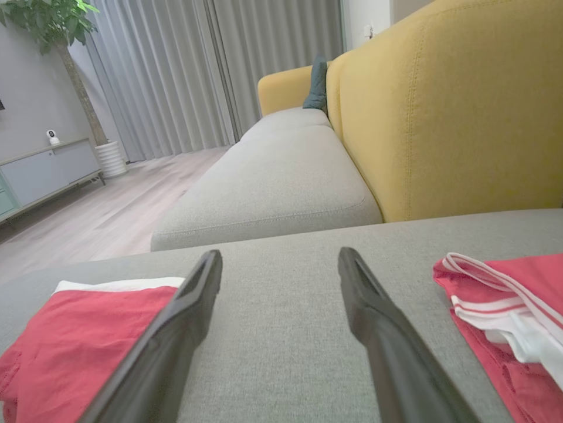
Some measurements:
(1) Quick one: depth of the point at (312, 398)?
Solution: About 8.1 in from the camera.
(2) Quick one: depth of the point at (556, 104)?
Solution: About 17.9 in from the camera.
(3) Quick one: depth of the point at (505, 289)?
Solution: About 9.4 in from the camera.
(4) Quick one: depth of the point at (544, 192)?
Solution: About 20.3 in from the camera.
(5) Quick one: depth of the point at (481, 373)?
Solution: About 7.9 in from the camera.
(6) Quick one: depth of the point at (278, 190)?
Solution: About 28.4 in from the camera.
